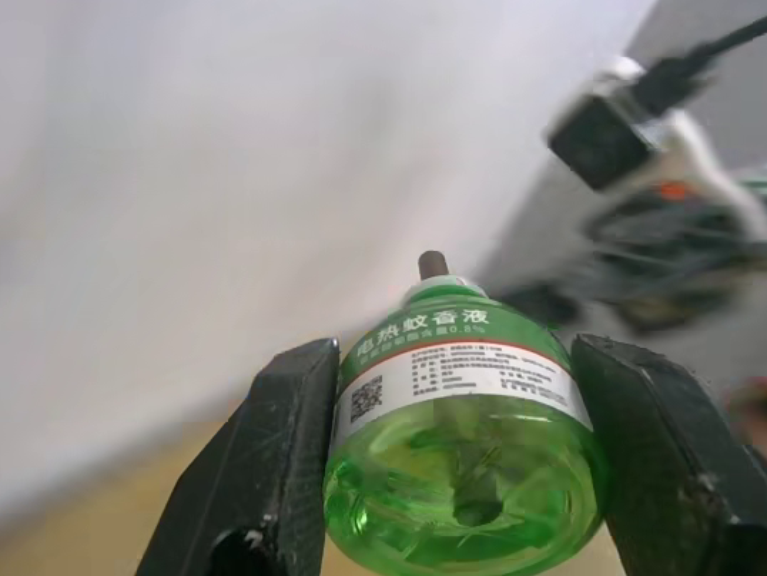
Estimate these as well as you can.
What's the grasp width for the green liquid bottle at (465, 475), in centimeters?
Around 4.5 centimeters, I'd say.
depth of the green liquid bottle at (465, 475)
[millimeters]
About 76 millimeters.
